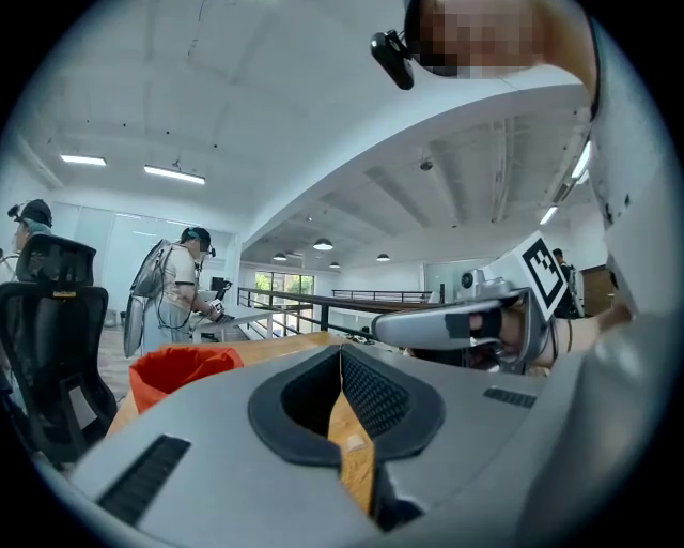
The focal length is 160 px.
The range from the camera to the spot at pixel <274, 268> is 5.84 m.
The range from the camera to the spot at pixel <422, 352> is 0.14 m.
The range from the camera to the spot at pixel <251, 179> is 3.34 m.
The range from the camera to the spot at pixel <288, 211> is 2.18 m.
